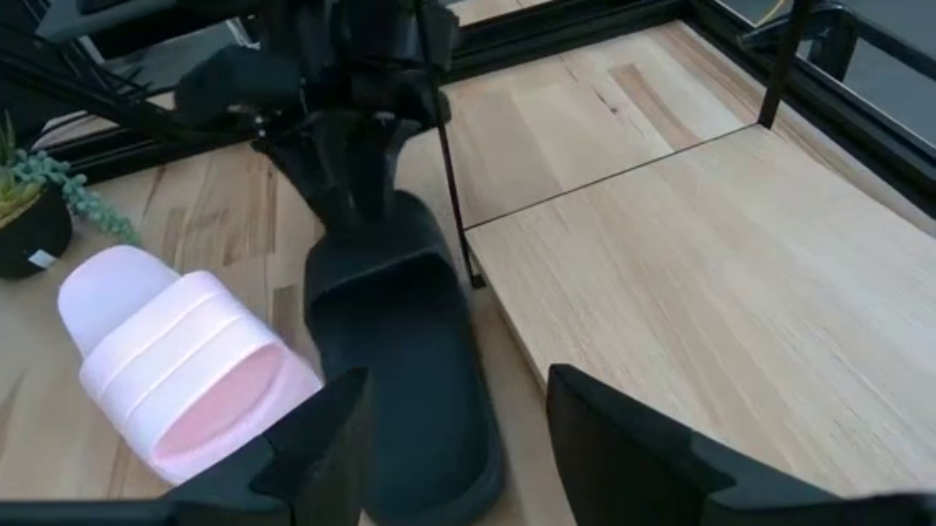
Input: To push the black slide at (389, 319) toward the pink slide at (193, 375), which side of the black slide at (389, 319) does my hand go on, left or right, from the camera's view?
Output: right
Input: Tap the pink slide at (193, 375) on its left side, camera view. Does the pink slide at (193, 375) end up closer or farther, relative to the black slide at (389, 319)?
Output: closer
